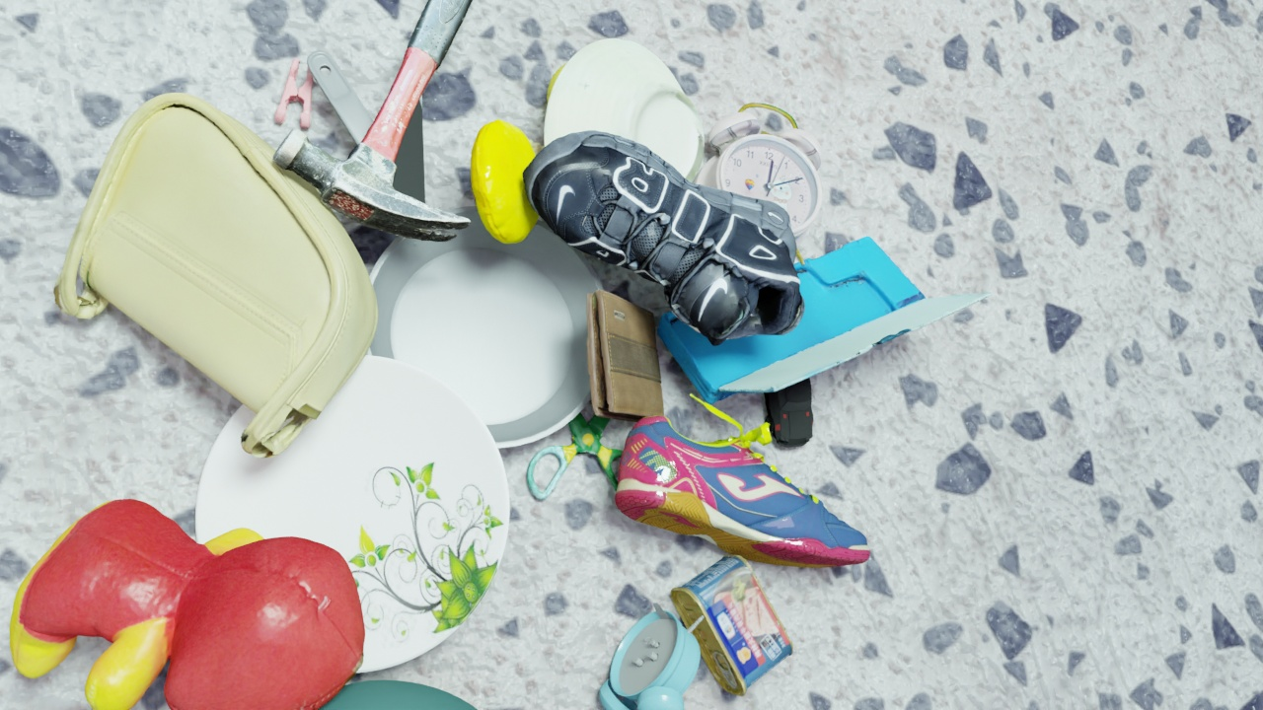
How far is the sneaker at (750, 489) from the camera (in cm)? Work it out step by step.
Edges: (616, 504), (866, 539)
True size parallel to the image plane ≈ 21.1 cm
Size in the image = √((866 − 616)² + (539 − 504)²) = 252 px
Focal length ≈ 910 px
Depth = focal length × true size ÷ size in the image = 910 × 21.1 ÷ 252 = 76.2 cm
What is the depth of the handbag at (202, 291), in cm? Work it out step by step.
Edges: (101, 167), (359, 365)
True size parallel to the image plane ≈ 23.5 cm
Size in the image = √((359 − 101)² + (365 − 167)²) = 325 px
Depth = focal length × true size ÷ size in the image = 910 × 23.5 ÷ 325 = 65.8 cm
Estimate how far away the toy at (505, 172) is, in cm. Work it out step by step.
Edges: (500, 119), (506, 244)
True size parallel to the image plane ≈ 9.7 cm
Size in the image = √((506 − 500)² + (244 − 119)²) = 125 px
Depth = focal length × true size ÷ size in the image = 910 × 9.7 ÷ 125 = 70.6 cm
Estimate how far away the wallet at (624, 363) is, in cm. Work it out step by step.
Edges: (617, 295), (628, 420)
True size parallel to the image plane ≈ 10.3 cm
Size in the image = √((628 − 617)² + (420 − 295)²) = 125 px
Depth = focal length × true size ÷ size in the image = 910 × 10.3 ÷ 125 = 75.0 cm
